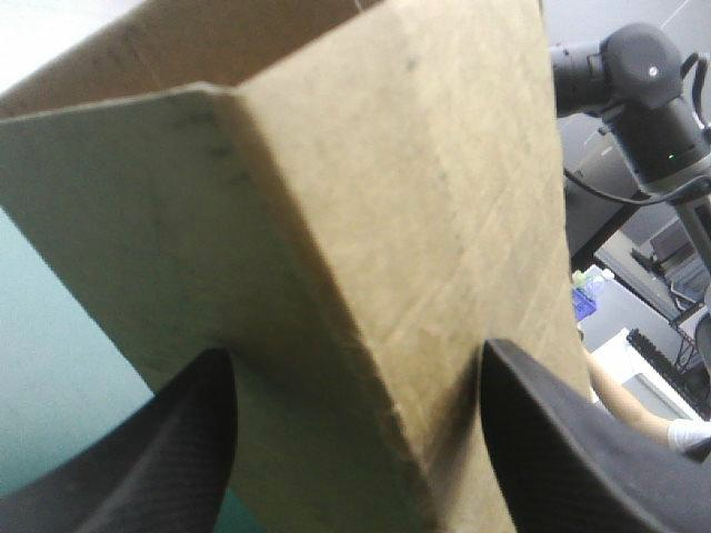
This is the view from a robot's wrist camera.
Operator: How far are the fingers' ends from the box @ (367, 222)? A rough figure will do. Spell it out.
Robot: Two inches.
